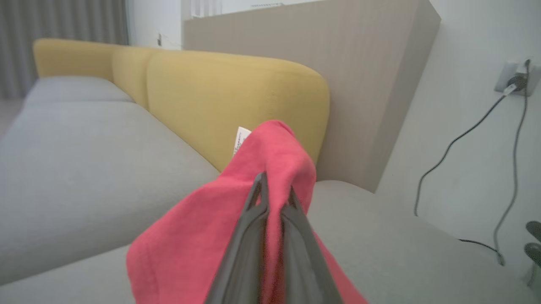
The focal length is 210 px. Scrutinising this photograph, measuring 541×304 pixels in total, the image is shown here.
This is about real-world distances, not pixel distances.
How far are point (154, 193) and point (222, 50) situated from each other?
0.979 metres

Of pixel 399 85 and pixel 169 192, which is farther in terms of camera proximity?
pixel 399 85

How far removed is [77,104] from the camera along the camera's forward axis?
3.305 ft

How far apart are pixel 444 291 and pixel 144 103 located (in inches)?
64.62

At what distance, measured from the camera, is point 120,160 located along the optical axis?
1.817ft

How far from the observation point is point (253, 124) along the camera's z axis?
56.0cm

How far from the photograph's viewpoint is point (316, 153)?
0.737 meters

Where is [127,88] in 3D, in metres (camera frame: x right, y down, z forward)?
(-1.152, -0.582, 1.619)

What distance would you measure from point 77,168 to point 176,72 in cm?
58.3

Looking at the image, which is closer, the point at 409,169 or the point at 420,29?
the point at 420,29

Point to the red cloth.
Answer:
(198, 236)

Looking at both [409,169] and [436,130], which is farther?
[409,169]

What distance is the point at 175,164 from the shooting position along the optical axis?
23.72 inches

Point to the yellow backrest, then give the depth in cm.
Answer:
[228, 97], 62.5 cm

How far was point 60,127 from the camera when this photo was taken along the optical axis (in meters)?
0.707

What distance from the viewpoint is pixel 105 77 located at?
6.685 feet

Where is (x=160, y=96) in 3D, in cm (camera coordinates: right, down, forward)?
(-58.3, -34.5, 108.4)

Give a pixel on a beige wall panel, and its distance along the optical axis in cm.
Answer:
(359,71), 64.1 cm

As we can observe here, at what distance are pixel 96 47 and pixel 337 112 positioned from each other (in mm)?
2506

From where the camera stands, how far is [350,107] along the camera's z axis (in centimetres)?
68.4
